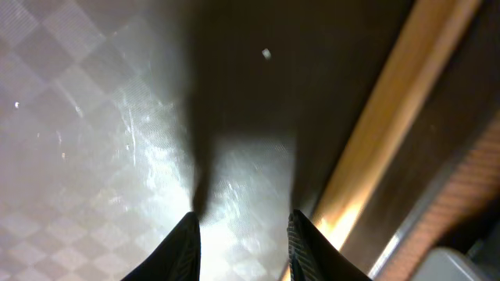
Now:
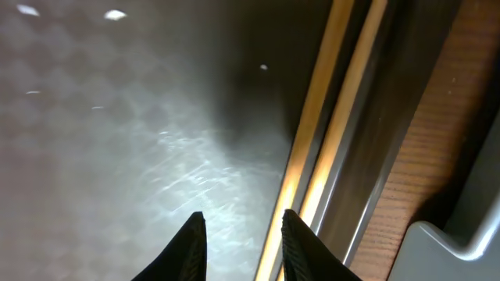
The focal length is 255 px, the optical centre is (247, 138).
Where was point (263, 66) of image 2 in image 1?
[265, 51]
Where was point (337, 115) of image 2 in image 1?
[365, 123]
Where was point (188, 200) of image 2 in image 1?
[161, 222]
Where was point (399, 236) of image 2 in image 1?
[417, 260]
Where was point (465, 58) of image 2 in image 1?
out of view
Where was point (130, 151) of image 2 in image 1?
[76, 164]
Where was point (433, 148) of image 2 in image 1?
[482, 167]
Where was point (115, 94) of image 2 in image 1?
[43, 87]
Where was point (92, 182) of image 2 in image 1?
[29, 201]
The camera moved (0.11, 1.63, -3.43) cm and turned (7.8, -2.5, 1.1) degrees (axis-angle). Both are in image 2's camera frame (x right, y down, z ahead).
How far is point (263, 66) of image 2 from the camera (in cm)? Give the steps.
Match in image 1: (265, 51)
Lens distortion: small
Without the rotation = (265, 51) rotated by (-7.8, 2.5, -1.1) degrees = (274, 88)
Parallax in y = 88 - 66 = 22 px
Pixels from centre = 88 - 138 = -50 px
Depth = (focal length * move down - pixels from centre * move ahead) / parallax = (255 * 1.63 - (-50) * (-3.43)) / 22 = (415.65 - 171.5) / 22 = 244.15 / 22 = 11.1 cm
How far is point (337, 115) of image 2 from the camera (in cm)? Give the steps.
Match in image 1: (365, 123)
Lens distortion: small
Without the rotation = (365, 123) rotated by (-7.8, 2.5, -1.1) degrees = (379, 155)
Parallax in x = 379 - 337 = 42 px
Pixels from centre = 379 - 247 = 132 px
Depth = (focal length * move right - pixels from centre * move ahead) / parallax = (255 * 0.11 - 132 * (-3.43)) / 42 = (28.05 - (-452.76)) / 42 = 480.81 / 42 = 11.4 cm
